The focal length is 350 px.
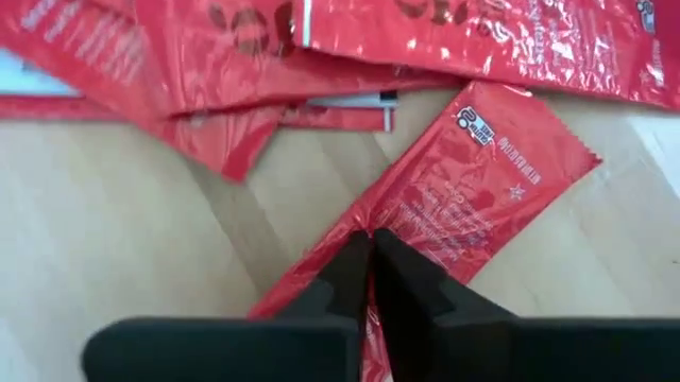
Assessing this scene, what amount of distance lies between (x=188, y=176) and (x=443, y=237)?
3.09 inches

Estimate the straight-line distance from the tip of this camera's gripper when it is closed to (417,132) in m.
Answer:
0.041

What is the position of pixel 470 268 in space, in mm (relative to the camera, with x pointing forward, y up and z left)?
(106, -24, -41)

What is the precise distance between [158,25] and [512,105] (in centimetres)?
10.8

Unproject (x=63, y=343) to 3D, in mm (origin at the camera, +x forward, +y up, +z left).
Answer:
(94, -42, 76)

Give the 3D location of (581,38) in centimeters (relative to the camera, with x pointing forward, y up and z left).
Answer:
(11.4, 5.1, -8.1)

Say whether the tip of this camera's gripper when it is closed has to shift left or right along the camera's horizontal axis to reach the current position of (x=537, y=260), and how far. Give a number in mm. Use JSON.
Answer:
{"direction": "right", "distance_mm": 55}

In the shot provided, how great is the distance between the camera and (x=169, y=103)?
9.6 cm

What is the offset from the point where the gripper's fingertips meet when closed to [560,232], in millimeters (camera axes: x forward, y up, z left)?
(6, 5, -64)

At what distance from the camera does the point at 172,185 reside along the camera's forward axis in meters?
0.100

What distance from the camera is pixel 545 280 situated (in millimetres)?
114

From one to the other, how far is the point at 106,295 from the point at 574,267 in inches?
5.74

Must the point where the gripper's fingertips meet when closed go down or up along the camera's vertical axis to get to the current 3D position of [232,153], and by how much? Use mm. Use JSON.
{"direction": "up", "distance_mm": 30}

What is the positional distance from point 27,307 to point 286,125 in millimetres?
87

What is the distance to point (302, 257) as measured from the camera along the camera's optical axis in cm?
10.3

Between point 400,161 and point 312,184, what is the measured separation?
0.027 meters

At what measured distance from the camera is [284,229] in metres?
0.104

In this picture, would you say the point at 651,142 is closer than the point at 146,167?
No

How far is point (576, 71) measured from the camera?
0.112 m

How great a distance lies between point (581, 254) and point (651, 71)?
68mm

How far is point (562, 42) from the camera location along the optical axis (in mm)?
112

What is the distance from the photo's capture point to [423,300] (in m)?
0.064

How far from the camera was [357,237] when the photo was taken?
0.098m

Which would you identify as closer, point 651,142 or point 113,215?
point 113,215
